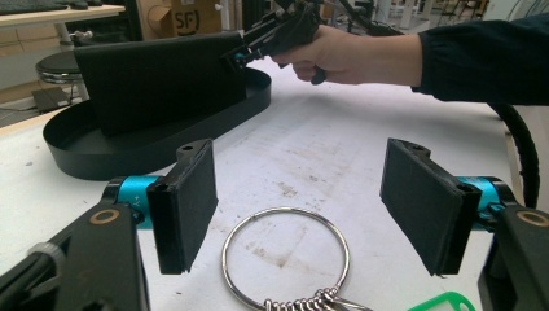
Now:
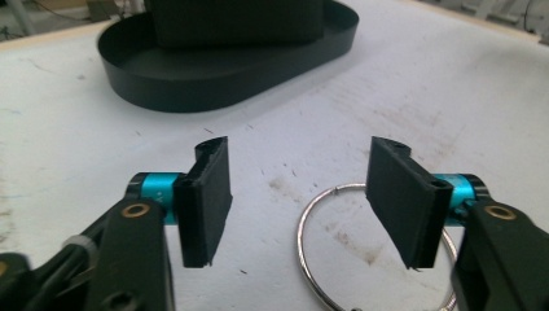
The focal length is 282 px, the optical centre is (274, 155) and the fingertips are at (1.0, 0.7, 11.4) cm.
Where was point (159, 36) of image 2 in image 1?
[100, 121]
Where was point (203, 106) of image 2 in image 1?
[143, 170]
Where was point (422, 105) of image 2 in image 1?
[326, 140]
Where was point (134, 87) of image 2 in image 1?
[79, 164]
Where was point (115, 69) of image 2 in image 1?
[61, 152]
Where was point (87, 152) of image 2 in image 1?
[37, 226]
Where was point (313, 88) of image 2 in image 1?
[238, 141]
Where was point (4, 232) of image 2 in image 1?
out of view
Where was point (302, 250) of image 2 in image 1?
[226, 267]
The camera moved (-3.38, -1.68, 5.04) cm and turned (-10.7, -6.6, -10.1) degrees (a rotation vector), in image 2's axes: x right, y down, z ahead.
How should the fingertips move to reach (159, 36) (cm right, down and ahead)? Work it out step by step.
In image 1: (100, 121)
Lens distortion: small, but there's too little parallax to triangulate reliably
Depth by eye ≈ 28.4 cm
Right of the camera = (x − centre x) × depth / focal length = (159 − 274) × 28.4 / 282 = -11.6 cm
Down from the camera = (y − centre y) × depth / focal length = (36 − 155) × 28.4 / 282 = -12.0 cm
From the fingertips = (right, down, depth) − fingertips = (-11.6, -12.0, 28.4) − (1.0, 0.7, 11.4) = (-12.6, -12.7, 17.0) cm
Would closing now pinch that exact spot? no
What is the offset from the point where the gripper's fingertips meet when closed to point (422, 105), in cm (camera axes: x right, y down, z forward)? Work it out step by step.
In image 1: (326, 140)
Lens distortion: small
Corrected for the turn = (326, 140) rotated by (10.7, 6.6, 10.1) degrees = (369, 98)
Parallax in x = 369 − 422 = -53 px
Pixels from centre = 369 − 274 = 95 px
Depth = (focal length × move right − pixels from centre × move ahead) / parallax = (282 × (-3.38) − 95 × 5.04) / (-53) = (-953.16 − 478.8) / (-53) = -1431.96 / (-53) = 27.0 cm
Right of the camera = (x − centre x) × depth / focal length = (422 − 274) × 27.0 / 282 = 14.2 cm
Down from the camera = (y − centre y) × depth / focal length = (105 − 155) × 27.0 / 282 = -4.8 cm
From the fingertips = (right, down, depth) − fingertips = (14.2, -4.8, 27.0) − (1.0, 0.7, 11.4) = (13.2, -5.5, 15.6) cm
Would closing now pinch that exact spot? no
